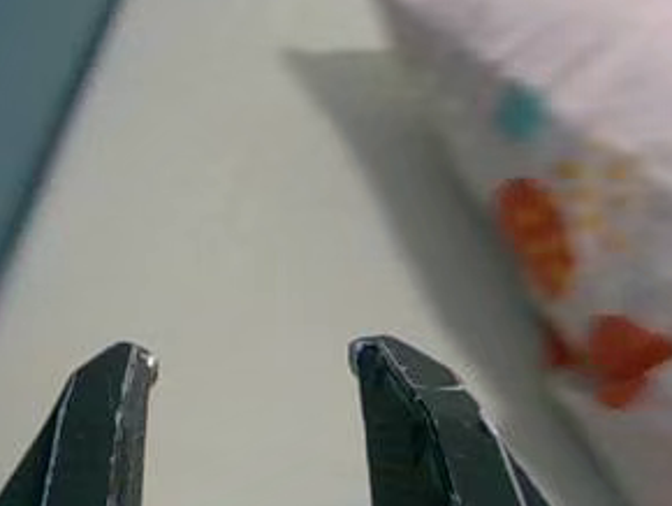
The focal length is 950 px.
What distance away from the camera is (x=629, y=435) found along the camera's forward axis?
0.429 meters

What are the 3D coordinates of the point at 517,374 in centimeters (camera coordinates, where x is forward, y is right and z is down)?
(50.9, 9.1, 6.2)

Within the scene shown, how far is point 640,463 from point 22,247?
342mm

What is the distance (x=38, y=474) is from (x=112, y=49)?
0.633 meters

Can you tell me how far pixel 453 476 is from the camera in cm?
8.4

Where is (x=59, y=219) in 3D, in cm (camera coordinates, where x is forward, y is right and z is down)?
(55.2, -16.6, -2.0)

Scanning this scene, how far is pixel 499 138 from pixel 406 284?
3.81 inches

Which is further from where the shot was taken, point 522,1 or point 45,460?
point 522,1

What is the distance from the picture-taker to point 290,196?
0.587 meters

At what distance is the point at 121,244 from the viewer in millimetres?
543

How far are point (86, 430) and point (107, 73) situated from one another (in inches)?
23.78

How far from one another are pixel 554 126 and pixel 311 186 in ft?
0.554

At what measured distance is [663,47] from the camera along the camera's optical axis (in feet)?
1.591

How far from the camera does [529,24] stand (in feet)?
1.721

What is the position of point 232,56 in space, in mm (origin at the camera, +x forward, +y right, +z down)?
(689, -76, -143)

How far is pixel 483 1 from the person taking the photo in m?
0.546

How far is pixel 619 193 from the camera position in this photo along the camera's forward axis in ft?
1.469

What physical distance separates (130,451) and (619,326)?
37.9 cm

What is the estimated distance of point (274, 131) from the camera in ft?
2.065
